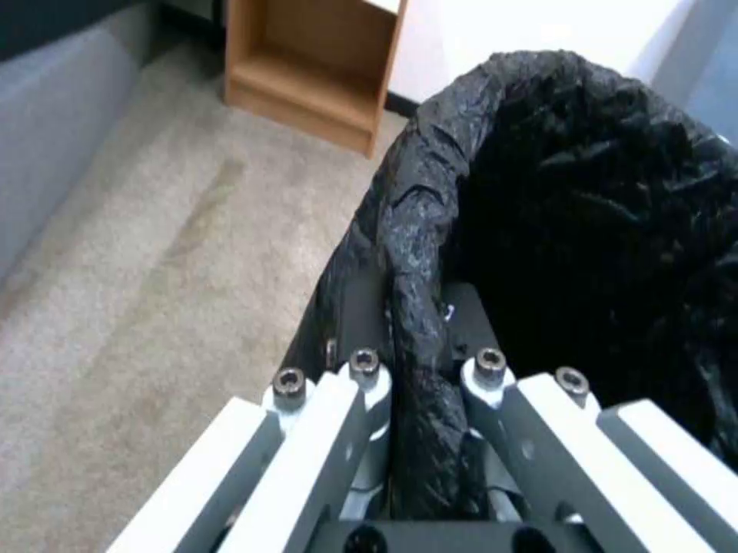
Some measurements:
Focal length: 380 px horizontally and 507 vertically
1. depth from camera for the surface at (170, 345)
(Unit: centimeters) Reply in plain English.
The surface at (170, 345) appears at a camera distance of 49.2 centimeters.
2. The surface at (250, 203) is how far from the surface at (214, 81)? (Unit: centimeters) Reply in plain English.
In the real scene, the surface at (214, 81) and the surface at (250, 203) are separated by 43.9 centimeters, point to point.
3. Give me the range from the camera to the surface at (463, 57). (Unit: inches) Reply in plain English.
The surface at (463, 57) sits 46.5 inches from the camera.
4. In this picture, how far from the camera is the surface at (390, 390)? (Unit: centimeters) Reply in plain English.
The distance from the camera to the surface at (390, 390) is 8.5 centimeters.
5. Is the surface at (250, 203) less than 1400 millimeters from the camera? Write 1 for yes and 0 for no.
1
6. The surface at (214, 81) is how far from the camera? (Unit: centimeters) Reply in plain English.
The distance from the camera to the surface at (214, 81) is 100.2 centimeters.
